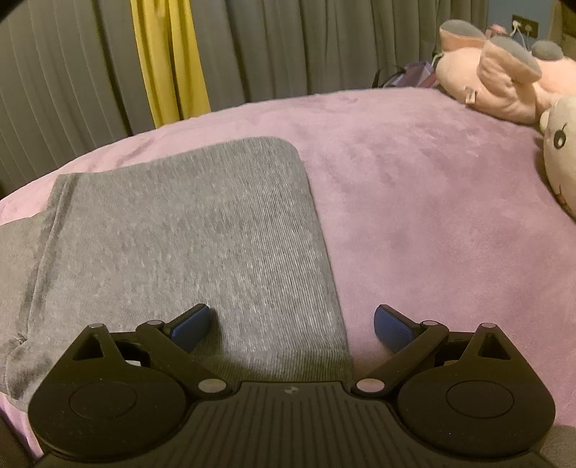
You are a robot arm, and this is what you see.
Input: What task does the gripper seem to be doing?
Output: It seems to be folding or spreading out a grey cloth.
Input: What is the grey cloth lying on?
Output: The grey cloth is lying on a pink fabric surface that looks like a bed.
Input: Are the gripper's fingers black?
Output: Yes, the gripper's fingers are black.
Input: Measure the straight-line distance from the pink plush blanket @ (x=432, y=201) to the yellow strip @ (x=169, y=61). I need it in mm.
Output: 1152
